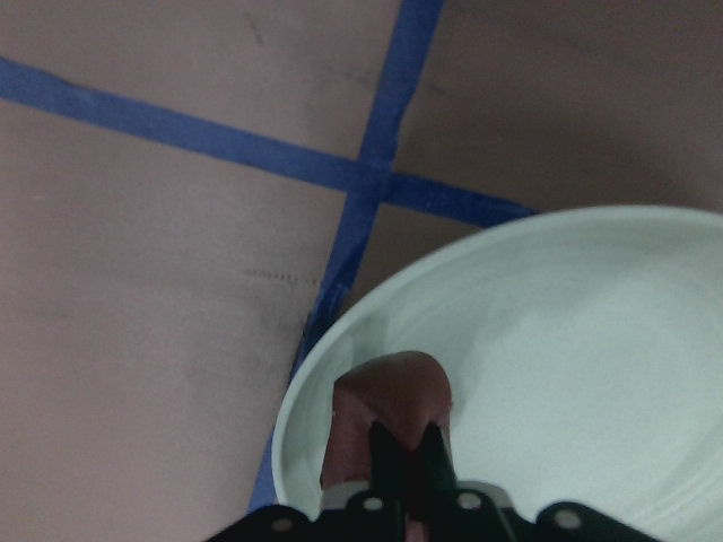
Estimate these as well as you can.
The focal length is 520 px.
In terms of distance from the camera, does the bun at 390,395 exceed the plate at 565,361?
No.
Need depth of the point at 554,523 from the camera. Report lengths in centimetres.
10.4cm.
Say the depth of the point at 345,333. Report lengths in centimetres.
16.2cm.
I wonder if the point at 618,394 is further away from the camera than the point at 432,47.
Yes.
